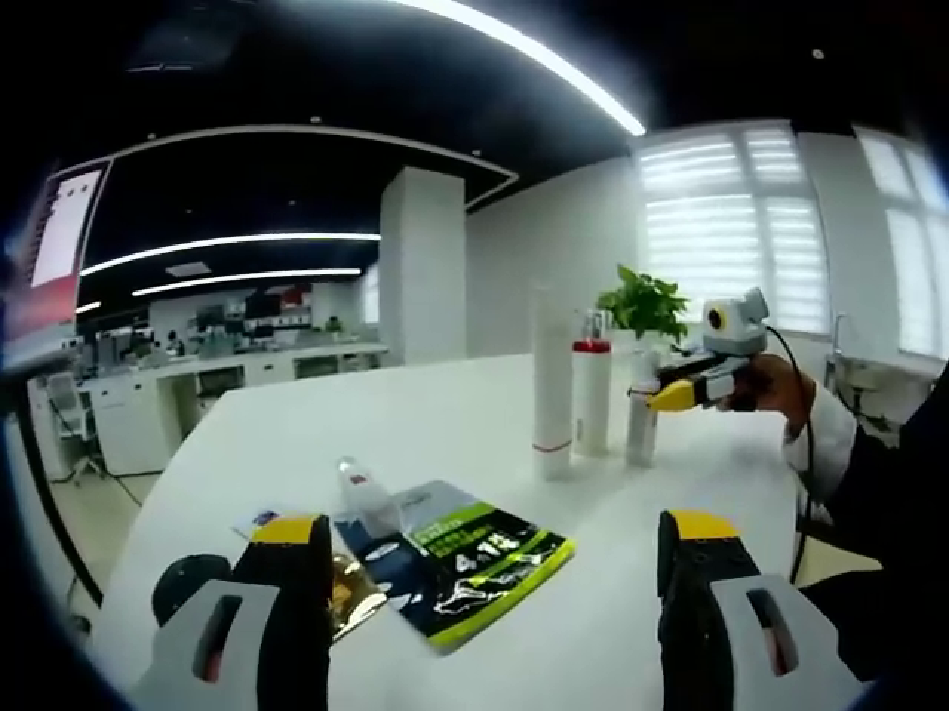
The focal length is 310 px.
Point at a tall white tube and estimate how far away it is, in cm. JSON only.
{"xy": [552, 341], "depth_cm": 27.2}
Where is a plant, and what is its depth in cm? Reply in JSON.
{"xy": [644, 304], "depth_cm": 96.6}
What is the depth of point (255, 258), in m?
4.06
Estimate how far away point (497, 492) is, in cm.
26.9
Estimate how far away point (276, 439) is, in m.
0.39
